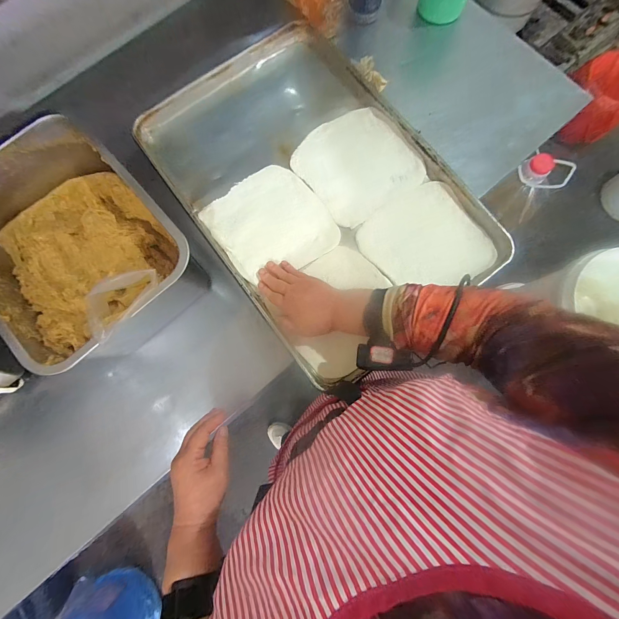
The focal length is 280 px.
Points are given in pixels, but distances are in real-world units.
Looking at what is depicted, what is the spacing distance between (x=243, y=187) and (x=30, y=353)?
0.404m

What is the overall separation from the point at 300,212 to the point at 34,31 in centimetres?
68.4

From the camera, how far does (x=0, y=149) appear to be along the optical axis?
1.402 ft

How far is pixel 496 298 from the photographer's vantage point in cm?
29.0

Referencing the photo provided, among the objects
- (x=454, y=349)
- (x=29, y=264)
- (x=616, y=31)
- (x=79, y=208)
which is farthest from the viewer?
(x=616, y=31)

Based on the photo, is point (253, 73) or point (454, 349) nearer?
point (454, 349)

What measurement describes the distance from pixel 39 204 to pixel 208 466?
542mm

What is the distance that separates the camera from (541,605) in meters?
0.117

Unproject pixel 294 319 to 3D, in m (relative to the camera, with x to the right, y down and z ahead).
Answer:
(-0.023, 0.015, 0.417)

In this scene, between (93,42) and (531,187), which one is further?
(531,187)

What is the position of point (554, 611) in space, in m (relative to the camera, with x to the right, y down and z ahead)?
(0.100, 0.123, 0.114)

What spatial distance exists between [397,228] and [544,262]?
1522 mm

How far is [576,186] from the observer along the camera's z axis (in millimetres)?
1468

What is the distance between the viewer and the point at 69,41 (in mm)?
614

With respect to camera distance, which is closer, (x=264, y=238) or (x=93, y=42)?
(x=264, y=238)

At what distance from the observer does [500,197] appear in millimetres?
1027

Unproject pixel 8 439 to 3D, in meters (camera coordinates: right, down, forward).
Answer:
(-0.544, 0.235, 0.506)

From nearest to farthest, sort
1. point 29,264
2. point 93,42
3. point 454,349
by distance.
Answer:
point 454,349, point 29,264, point 93,42

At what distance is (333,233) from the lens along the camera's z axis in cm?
48.9

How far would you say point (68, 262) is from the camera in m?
0.467

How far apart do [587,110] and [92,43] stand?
1967 mm

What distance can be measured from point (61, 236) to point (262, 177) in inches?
13.83

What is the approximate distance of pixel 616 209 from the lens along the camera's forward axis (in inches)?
54.08
